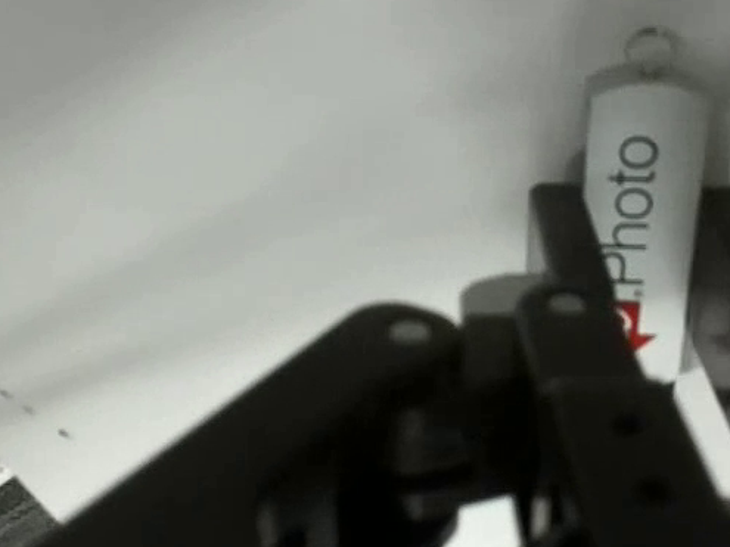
Q1. From the camera's point of view, is the spot at (295, 440) or the spot at (260, 106) farther away?
A1. the spot at (260, 106)

Q2. From the spot at (127, 302), how far is the spot at (295, 440) (inches)?
A2. 3.9 inches

Q3. Quick sanity check: the spot at (235, 168) more than 15 inches out from the camera? (Y/N)
A3. N

Q4. Guess how far the spot at (19, 146) is from the lens. Give it in inches.
A4. 7.2 inches

Q5. Work out how far the spot at (127, 302) is from the camera's viewpoint. Give it in inches.
A5. 7.6 inches

Q6. How far away from the viewer does the spot at (232, 143) sit (inches)?
A6. 6.9 inches

